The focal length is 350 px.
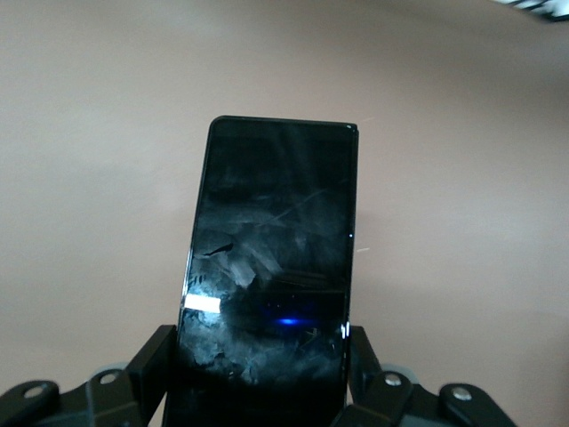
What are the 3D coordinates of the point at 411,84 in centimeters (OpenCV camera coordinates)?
(13.5, -14.1, 37.1)

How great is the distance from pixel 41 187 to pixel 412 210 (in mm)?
367

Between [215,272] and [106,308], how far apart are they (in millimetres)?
231

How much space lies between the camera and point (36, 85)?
0.319 metres

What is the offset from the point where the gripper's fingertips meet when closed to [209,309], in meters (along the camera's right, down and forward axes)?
(-0.022, -0.020, -0.018)

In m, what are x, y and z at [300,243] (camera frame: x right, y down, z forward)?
(0.006, 0.012, 0.152)

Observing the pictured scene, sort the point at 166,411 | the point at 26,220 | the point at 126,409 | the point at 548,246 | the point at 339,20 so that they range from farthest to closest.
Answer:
the point at 548,246 > the point at 339,20 > the point at 26,220 > the point at 166,411 > the point at 126,409

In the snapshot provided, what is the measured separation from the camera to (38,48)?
0.320 metres

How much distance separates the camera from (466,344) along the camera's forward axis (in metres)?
0.374

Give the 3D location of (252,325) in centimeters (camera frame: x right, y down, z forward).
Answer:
(-1.4, 4.6, 14.4)

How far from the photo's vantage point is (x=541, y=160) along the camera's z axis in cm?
39.1

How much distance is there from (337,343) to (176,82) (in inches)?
11.76

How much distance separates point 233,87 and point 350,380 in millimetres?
295

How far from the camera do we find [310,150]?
0.162 metres

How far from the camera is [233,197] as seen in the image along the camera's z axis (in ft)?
0.517

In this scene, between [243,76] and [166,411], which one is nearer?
[166,411]

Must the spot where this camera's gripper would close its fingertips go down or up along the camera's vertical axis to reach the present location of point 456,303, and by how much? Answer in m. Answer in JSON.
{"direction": "down", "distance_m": 0.037}

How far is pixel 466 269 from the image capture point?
1.232 feet

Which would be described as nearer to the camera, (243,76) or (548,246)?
(243,76)

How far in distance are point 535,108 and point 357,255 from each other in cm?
27.1

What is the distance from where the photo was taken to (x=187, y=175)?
0.337 meters

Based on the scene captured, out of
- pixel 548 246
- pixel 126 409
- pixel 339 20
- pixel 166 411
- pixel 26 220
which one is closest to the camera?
pixel 126 409

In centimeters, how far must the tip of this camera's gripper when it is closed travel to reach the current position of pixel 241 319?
2.6

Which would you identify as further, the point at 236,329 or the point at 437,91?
the point at 437,91

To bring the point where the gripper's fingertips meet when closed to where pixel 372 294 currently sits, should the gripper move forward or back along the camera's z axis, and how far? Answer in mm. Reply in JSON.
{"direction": "forward", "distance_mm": 196}

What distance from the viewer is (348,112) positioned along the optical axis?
361 mm

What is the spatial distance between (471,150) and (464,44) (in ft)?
0.395
